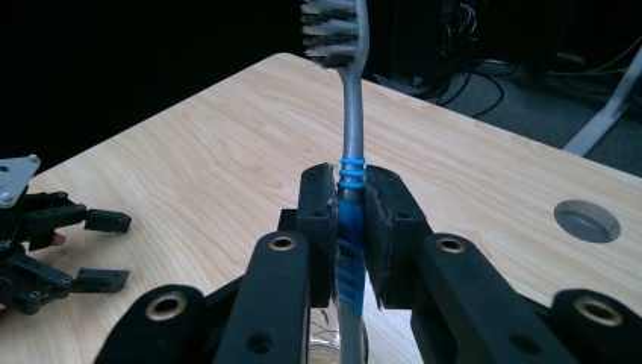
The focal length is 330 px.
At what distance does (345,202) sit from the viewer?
0.097 m

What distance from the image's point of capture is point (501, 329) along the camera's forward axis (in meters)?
0.050

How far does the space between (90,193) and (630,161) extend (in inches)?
63.83

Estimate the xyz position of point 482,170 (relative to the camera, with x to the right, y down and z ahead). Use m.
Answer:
(0.176, -0.013, 0.355)

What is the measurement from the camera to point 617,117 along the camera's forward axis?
130.1 cm

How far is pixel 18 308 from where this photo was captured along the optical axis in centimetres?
25.0

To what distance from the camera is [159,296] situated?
6.1 centimetres

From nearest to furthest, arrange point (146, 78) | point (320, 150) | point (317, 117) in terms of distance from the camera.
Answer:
point (320, 150), point (317, 117), point (146, 78)

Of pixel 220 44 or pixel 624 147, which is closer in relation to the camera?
pixel 220 44

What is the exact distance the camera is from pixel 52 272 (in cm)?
26.6

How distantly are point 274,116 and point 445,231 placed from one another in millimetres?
290

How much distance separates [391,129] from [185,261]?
0.938ft

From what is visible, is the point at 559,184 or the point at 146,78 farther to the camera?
the point at 146,78

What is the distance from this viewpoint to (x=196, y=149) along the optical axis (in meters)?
0.448

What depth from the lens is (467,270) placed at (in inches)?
2.53

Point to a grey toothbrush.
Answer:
(347,137)

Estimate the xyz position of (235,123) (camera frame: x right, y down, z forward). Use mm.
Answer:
(-123, -87, 480)

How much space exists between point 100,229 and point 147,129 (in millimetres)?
209
